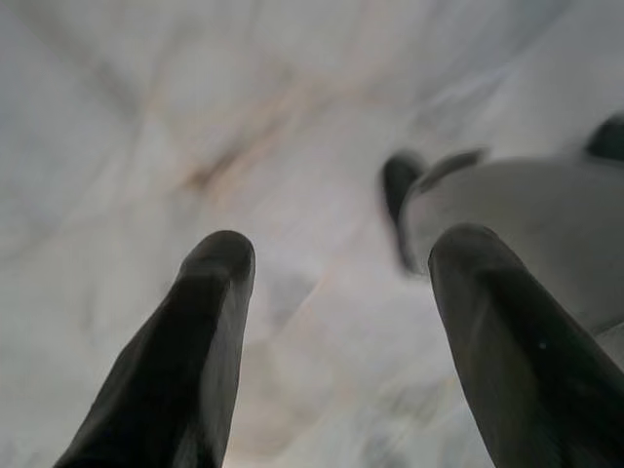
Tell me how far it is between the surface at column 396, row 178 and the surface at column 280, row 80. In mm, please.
The Euclidean distance from the surface at column 396, row 178 to the surface at column 280, row 80 measures 221 millimetres.
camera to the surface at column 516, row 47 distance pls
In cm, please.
The surface at column 516, row 47 is at a depth of 52.7 centimetres.
